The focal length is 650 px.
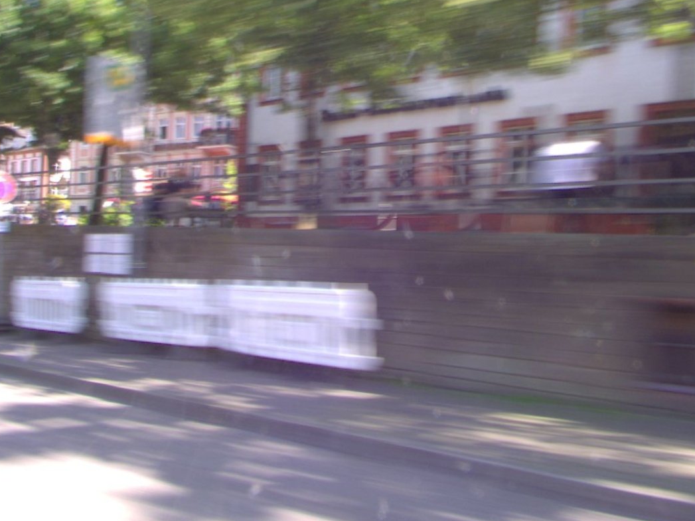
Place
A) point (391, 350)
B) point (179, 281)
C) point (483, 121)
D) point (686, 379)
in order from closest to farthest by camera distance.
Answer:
1. point (686, 379)
2. point (391, 350)
3. point (179, 281)
4. point (483, 121)

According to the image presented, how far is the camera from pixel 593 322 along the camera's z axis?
6004 millimetres

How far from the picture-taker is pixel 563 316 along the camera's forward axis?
20.3 feet

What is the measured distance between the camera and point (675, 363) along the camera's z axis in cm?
578

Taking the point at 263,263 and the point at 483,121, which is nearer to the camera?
the point at 263,263

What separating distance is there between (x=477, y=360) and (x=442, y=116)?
628 inches

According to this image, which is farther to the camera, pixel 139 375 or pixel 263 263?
pixel 263 263

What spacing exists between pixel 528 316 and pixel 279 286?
3413 mm

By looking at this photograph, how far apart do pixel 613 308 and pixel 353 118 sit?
18628 mm

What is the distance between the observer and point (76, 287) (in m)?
11.0

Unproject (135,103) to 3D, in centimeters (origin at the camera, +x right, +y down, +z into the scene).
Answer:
(-331, -237, 1018)

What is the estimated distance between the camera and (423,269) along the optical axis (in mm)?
7149

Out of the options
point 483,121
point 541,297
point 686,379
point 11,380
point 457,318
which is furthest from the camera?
point 483,121

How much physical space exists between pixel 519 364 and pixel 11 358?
7.01 m

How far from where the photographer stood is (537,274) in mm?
6337

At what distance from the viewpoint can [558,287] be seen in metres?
6.22

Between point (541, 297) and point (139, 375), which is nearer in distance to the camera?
point (541, 297)

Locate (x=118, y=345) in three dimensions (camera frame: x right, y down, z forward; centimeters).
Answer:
(-348, 124, 993)

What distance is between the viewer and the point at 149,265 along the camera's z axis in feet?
33.9

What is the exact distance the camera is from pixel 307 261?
822 centimetres

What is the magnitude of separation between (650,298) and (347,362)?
310 centimetres

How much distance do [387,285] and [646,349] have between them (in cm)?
281

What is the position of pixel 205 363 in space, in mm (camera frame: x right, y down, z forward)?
(-1913, 1331, 8800)
